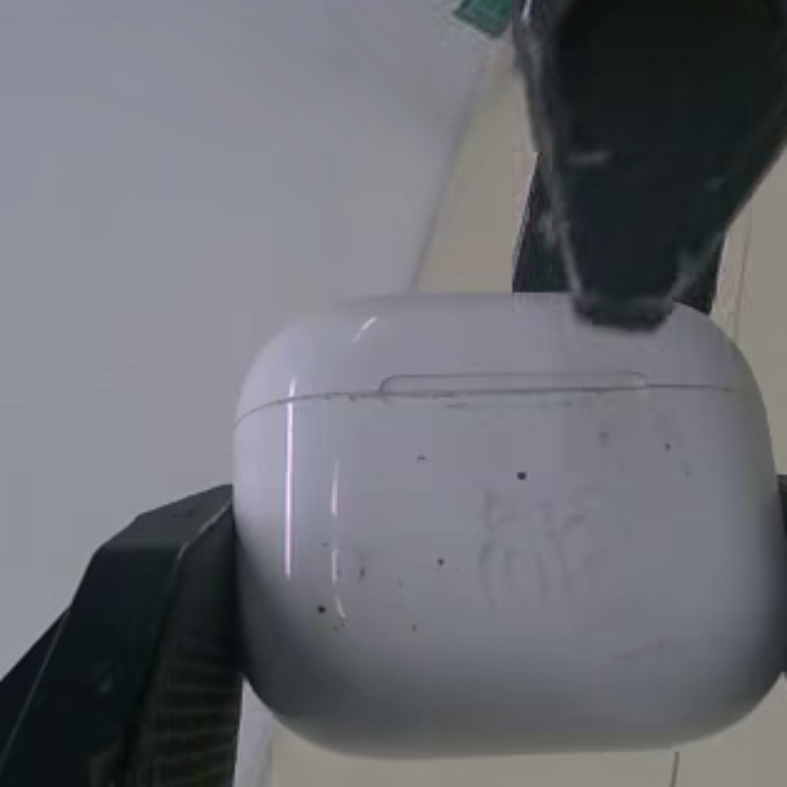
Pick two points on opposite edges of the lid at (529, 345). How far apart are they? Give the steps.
Physical size ≈ 4.4 cm
Endpoints: (255, 360), (722, 335)
Size in the image = √((722 - 255)² + (360 - 335)²) = 468 px
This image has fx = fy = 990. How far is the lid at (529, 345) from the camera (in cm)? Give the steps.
Depth = focal length · physical size / size in the image = 990 · 4.4 / 468 = 9.3 cm
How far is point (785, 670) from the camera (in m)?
0.089
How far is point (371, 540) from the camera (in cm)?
8.5
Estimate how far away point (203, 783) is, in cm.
7.6
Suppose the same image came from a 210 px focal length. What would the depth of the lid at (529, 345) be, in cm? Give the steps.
Depth = focal length · physical size / size in the image = 210 · 4.4 / 468 = 2.0 cm
